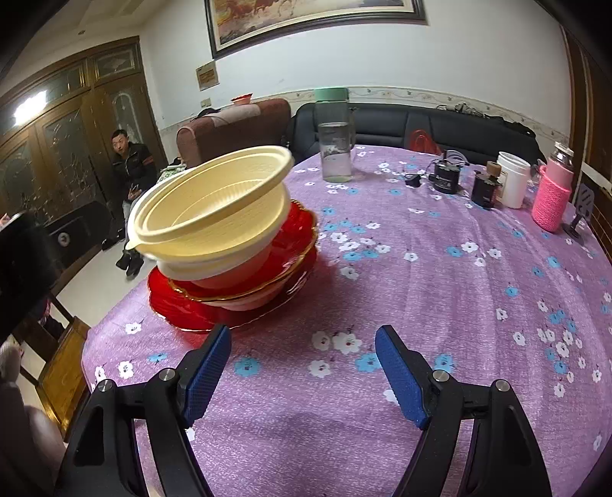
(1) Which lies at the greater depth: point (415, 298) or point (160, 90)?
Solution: point (160, 90)
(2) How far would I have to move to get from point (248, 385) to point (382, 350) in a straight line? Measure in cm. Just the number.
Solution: 13.1
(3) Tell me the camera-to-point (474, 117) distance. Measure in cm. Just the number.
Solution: 98.6
